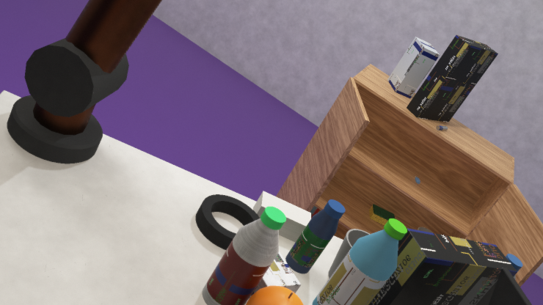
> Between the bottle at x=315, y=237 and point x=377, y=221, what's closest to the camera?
It looks like the bottle at x=315, y=237 is nearer.
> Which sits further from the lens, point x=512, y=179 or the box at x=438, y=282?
Point x=512, y=179, I'd say.
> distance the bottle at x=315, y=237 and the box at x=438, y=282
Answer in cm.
Looks like 19.5 centimetres.
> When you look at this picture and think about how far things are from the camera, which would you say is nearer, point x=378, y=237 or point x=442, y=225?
Looks like point x=378, y=237.
